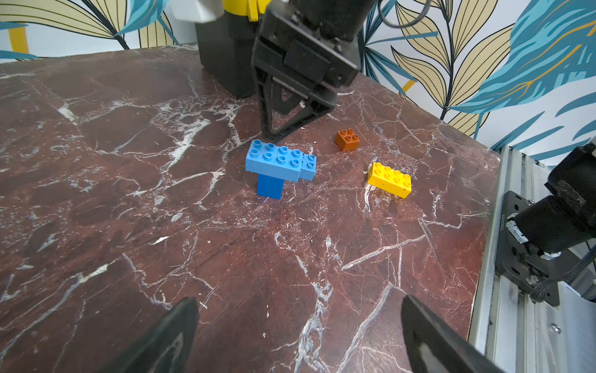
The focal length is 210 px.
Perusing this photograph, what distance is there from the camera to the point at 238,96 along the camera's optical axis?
1.319 ft

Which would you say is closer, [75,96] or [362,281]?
[362,281]

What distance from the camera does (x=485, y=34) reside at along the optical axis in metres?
0.475

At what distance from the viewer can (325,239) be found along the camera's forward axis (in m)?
0.260

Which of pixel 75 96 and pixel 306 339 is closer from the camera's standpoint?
pixel 306 339

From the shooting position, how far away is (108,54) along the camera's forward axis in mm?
404

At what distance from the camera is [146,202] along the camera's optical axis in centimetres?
23.9

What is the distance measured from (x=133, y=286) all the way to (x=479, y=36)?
759 millimetres

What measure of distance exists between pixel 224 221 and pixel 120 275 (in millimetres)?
102

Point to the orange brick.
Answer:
(346, 140)

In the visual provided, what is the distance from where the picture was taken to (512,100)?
49.7cm

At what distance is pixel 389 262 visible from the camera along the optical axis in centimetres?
26.0

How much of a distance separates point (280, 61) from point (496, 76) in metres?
0.625

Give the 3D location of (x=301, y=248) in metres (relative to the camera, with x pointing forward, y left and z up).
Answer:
(0.246, -0.004, -0.071)

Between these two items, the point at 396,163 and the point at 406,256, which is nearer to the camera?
the point at 406,256

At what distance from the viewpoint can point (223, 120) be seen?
358 mm

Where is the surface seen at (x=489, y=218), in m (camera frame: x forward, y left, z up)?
(0.352, -0.325, -0.053)

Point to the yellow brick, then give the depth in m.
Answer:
[390, 179], 0.328 m

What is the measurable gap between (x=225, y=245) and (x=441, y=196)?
35.6 centimetres
